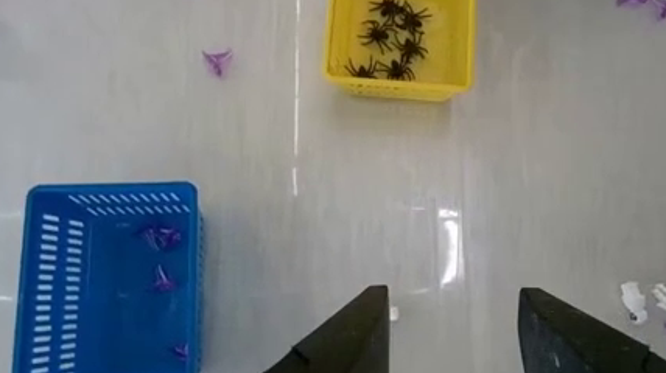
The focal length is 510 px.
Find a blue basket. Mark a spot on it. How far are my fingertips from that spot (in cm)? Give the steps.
Where the fingertips would meet: at (457, 308), depth ≈ 11.0 cm
Blue basket: at (106, 356), depth ≈ 37.7 cm
Forward = object depth − fingertip depth = 37.7 − 11.0 = 26.7 cm
Right of the fingertips ≈ -24.0 cm
Down from the fingertips ≈ 8.4 cm
Total distance = √(forward² + right² + down²) = √(26.7² + (-24.0)² + 8.4²) = 36.9 cm
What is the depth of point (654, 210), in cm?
43.6
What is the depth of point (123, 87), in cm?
41.4
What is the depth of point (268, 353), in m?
0.39
